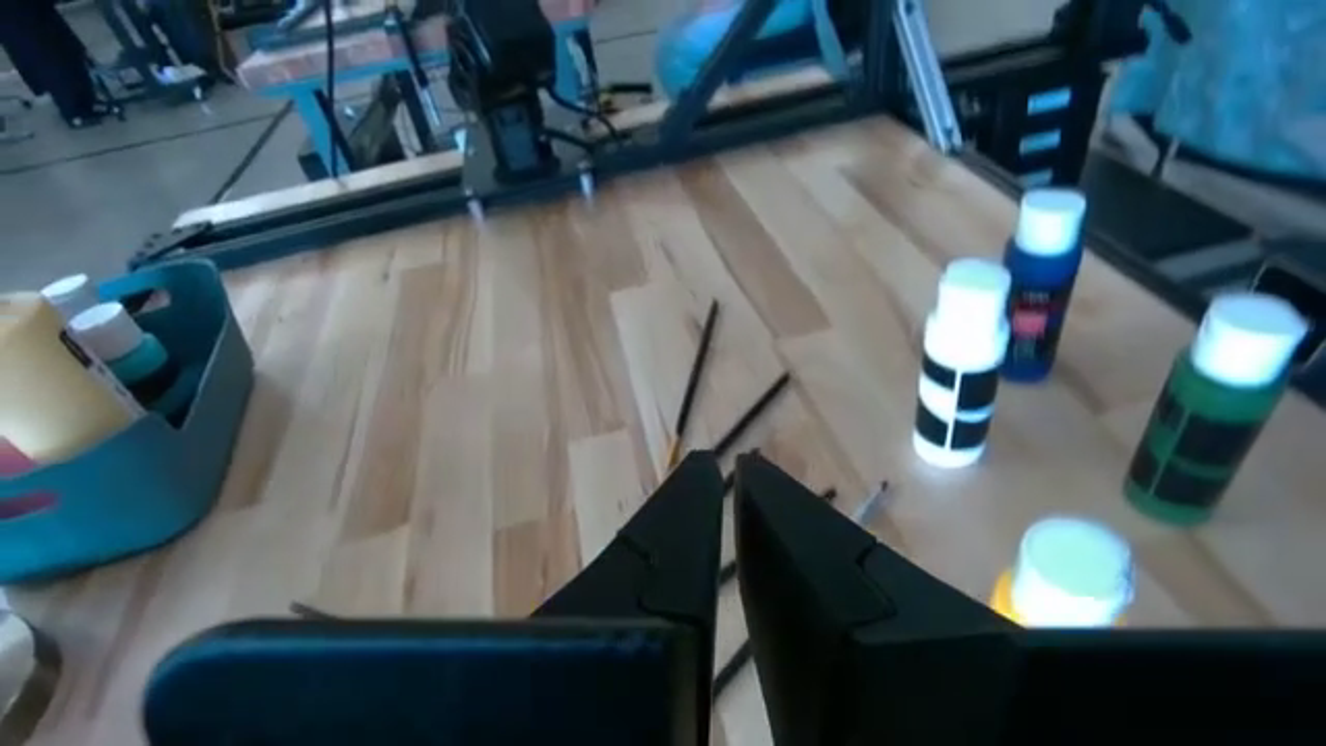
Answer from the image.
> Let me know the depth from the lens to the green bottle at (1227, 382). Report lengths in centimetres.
23.7 cm
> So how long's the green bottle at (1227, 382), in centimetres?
10.0 cm
